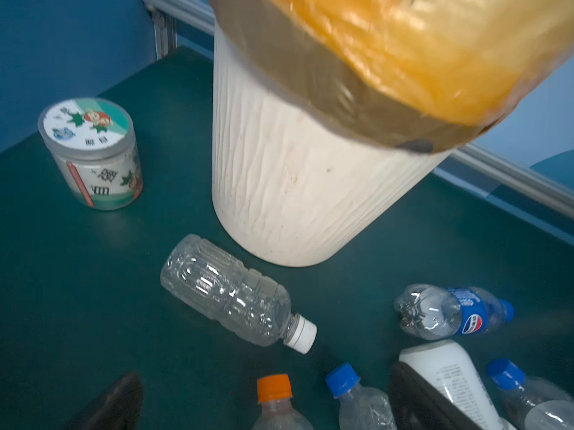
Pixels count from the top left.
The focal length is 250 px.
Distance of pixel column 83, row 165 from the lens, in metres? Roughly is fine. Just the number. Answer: 0.23
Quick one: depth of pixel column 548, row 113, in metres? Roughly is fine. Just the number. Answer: 0.45
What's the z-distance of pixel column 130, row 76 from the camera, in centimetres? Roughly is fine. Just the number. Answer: 43
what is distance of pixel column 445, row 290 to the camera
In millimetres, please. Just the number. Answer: 323
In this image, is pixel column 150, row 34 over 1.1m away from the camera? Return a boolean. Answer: False
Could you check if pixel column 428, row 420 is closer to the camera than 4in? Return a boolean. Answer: True
